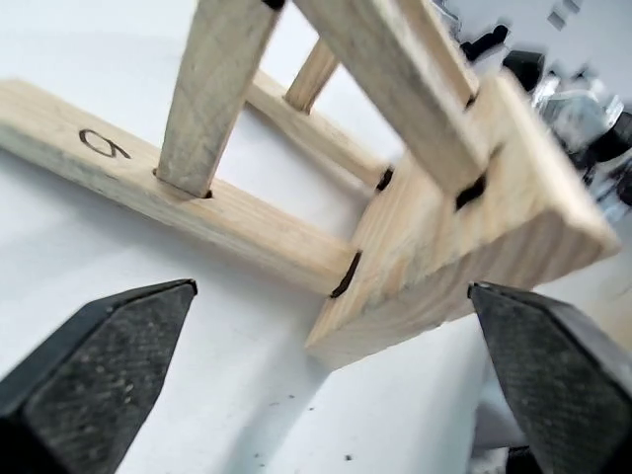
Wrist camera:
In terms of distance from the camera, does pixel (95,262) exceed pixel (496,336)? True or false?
True.
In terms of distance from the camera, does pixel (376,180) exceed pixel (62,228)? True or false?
True.
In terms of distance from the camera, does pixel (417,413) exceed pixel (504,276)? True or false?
True.
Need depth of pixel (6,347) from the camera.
108 millimetres.
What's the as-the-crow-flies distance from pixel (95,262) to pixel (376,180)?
215 millimetres.
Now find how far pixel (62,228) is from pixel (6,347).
52 millimetres.
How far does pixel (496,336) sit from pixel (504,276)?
23 millimetres.
